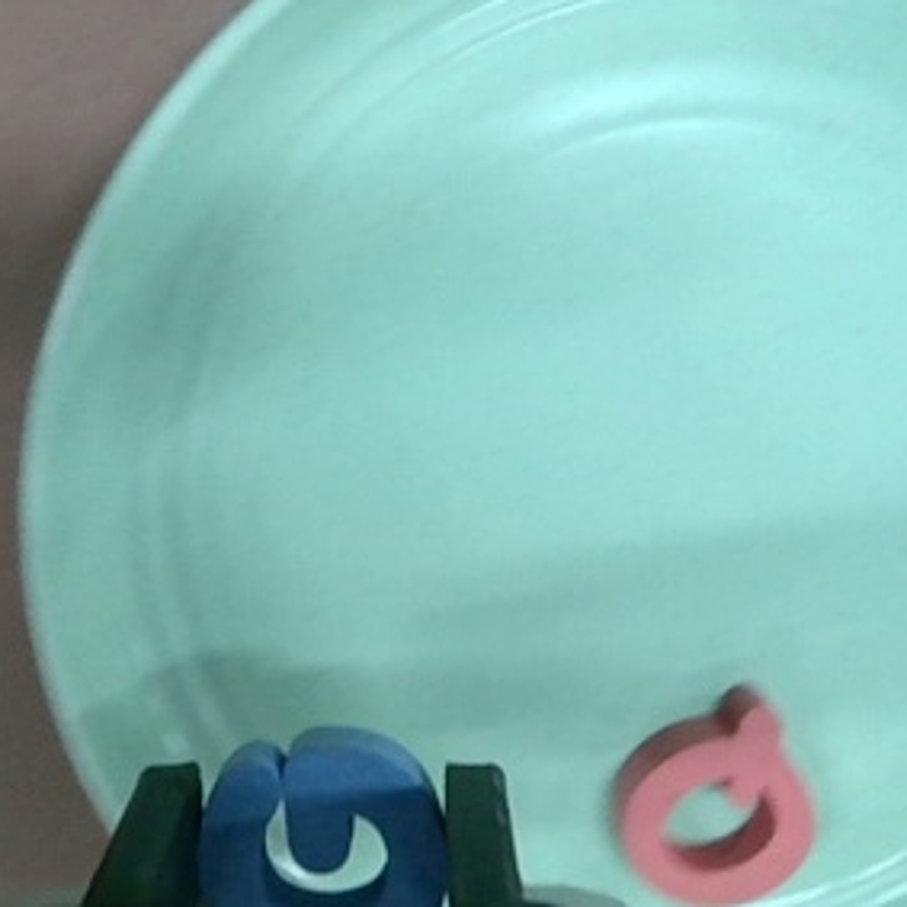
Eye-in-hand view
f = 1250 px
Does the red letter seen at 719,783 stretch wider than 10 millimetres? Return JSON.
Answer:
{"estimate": true}
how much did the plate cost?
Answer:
Can't tell the price from a photo.
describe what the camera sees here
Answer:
A gripper with dark green fingers is holding a blue letter-like piece over a mint-green plate, with a pinkish-red letter-shaped piece lying on the plate.
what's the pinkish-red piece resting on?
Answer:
It's resting on the mint-green plate.
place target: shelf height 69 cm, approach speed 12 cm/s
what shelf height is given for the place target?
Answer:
69 cm
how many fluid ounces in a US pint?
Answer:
There are 16 US fluid ounces in a US pint.
